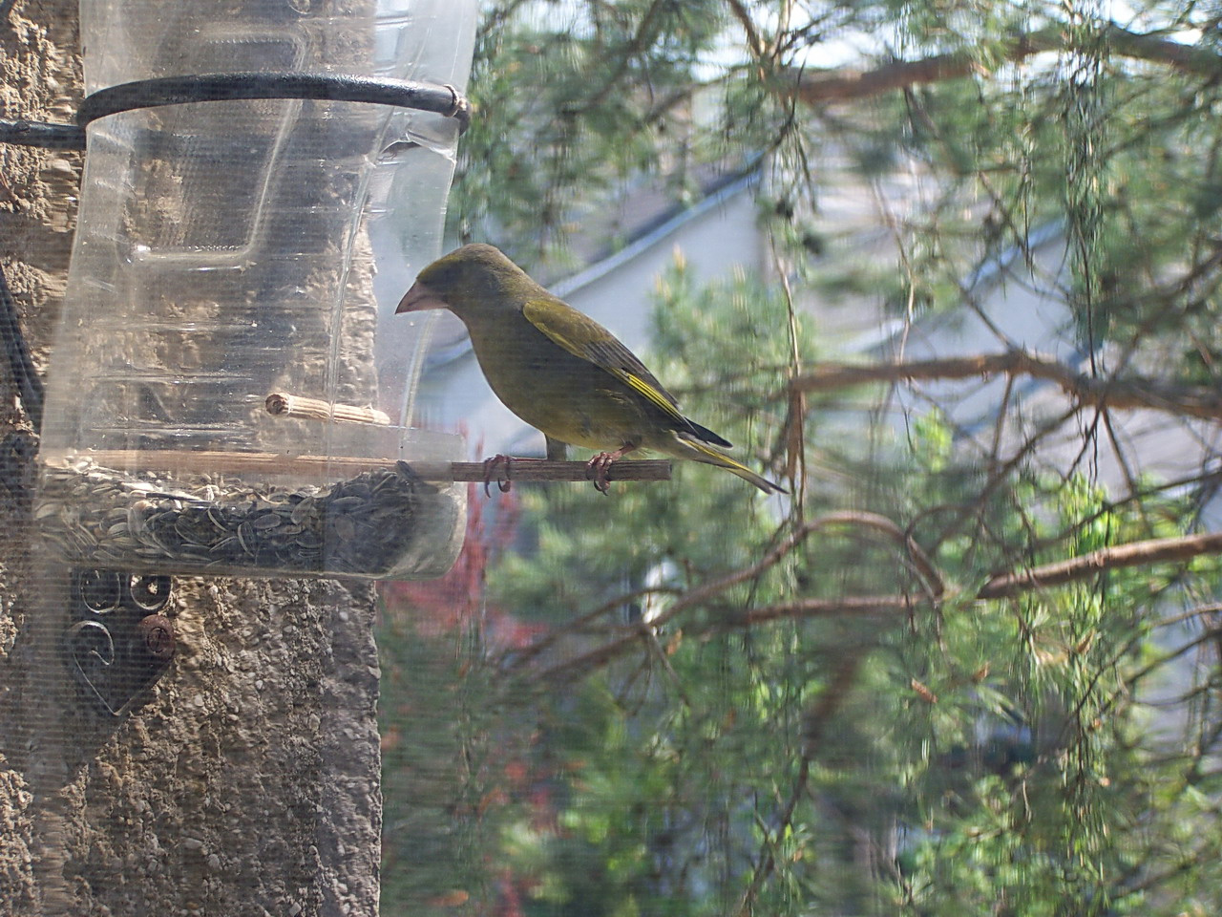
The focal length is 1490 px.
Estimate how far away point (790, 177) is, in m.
0.59
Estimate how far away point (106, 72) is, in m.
0.48
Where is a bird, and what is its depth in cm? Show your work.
Position in the image: (563, 367)
Edge pixels: (424, 267), (784, 492)
Span in pixels = √((784 − 424)² + (492 − 267)²) = 425 px
Real span ≈ 14.7 cm
Depth = focal length × real span / span in pixels = 1490 × 14.7 / 425 = 51.5 cm
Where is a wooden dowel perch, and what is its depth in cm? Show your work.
Position in the image: (367, 463)
Edge pixels: (49, 458), (670, 474)
Span in pixels = √((670 − 49)² + (474 − 458)²) = 621 px
Real span ≈ 18.7 cm
Depth = focal length × real span / span in pixels = 1490 × 18.7 / 621 = 44.9 cm
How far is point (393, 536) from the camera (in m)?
0.45
